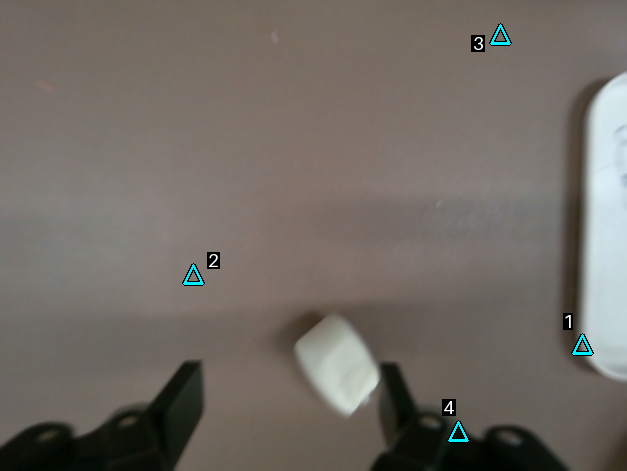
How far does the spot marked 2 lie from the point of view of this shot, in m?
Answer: 0.27 m
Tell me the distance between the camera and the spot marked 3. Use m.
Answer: 0.28 m
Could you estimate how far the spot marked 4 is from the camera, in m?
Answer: 0.11 m
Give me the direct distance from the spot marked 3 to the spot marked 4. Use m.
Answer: 0.28 m
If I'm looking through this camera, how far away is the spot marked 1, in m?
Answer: 0.29 m
